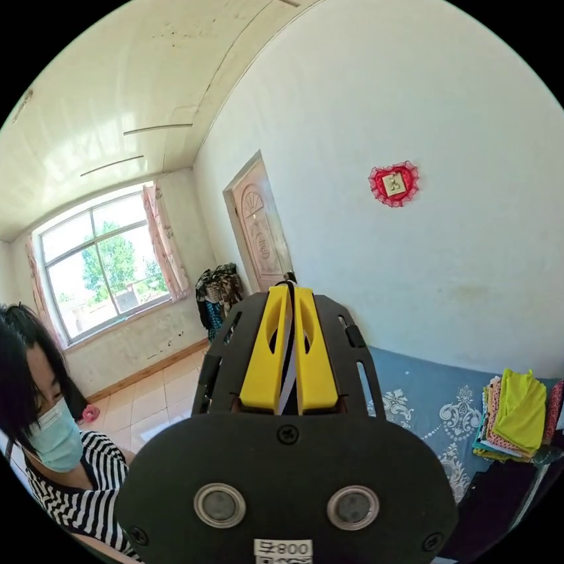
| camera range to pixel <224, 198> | 246 centimeters |
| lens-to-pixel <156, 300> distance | 298 centimeters |
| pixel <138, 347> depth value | 266 centimeters |
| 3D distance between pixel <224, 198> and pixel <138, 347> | 298 centimeters |
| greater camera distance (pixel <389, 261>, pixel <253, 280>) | pixel <253, 280> |
